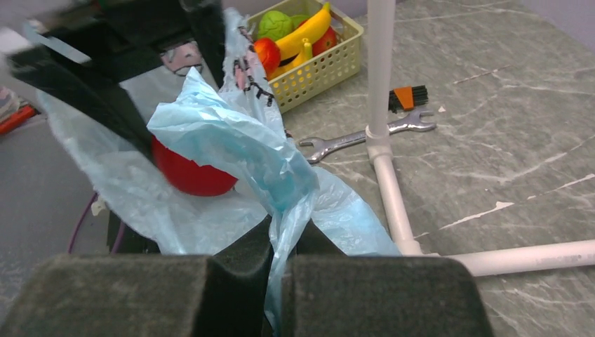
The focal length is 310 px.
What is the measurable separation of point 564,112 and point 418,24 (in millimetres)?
315

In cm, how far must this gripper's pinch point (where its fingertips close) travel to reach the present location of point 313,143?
35.1

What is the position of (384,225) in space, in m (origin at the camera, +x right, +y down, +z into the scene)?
(0.107, 0.076, 0.401)

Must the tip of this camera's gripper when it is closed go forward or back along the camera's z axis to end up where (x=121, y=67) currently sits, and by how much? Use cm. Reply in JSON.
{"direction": "forward", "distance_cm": 6.3}

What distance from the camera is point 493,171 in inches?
16.31

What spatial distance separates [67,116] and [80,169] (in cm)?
47.4

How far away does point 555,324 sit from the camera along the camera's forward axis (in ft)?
1.018

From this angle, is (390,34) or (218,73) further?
(390,34)

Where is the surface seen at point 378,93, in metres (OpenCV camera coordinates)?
(0.090, -0.088, 0.363)

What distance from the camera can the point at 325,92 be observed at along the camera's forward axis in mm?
563

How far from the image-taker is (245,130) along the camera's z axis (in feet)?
0.274

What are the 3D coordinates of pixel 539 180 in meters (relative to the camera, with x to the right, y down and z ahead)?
(0.311, 0.017, 0.396)

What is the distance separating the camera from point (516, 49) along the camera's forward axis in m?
0.532

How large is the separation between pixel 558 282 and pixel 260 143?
403 millimetres

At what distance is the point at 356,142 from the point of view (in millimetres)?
482

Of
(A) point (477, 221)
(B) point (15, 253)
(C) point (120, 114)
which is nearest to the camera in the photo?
(C) point (120, 114)

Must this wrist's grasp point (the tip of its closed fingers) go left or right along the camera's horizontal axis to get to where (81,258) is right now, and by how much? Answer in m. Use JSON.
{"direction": "left", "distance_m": 0.019}

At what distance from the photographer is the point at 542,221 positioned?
14.44 inches

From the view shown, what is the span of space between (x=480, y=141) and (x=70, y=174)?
0.712 meters

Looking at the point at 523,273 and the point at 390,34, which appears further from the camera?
the point at 523,273

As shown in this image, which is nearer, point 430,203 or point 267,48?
point 430,203

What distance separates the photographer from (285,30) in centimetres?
55.6

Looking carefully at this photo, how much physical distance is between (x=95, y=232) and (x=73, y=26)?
41.6 centimetres

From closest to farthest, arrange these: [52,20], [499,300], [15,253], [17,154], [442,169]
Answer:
[52,20], [499,300], [442,169], [15,253], [17,154]

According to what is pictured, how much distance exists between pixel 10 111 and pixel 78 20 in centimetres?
78.0

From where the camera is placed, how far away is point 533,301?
0.324 m

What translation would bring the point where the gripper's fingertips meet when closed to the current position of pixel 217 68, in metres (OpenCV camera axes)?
(-0.051, -0.085, 0.054)
